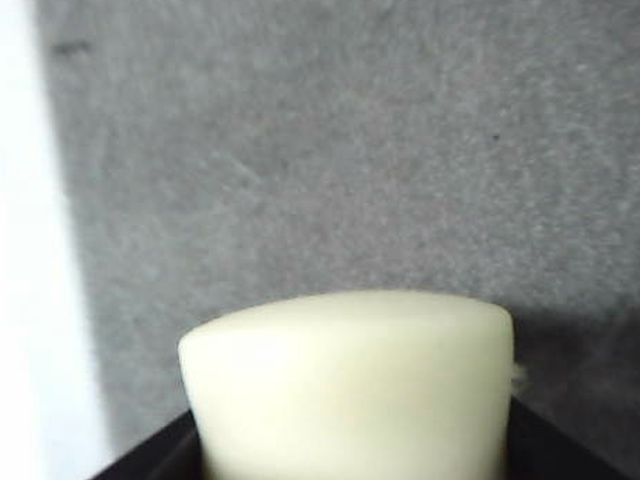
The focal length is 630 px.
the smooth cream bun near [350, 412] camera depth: 9.0 cm
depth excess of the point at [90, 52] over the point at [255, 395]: 5.8 cm
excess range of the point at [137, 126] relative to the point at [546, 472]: 6.0 cm
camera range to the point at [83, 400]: 14.7 cm
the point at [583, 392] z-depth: 13.9 cm
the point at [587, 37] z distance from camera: 14.3 cm
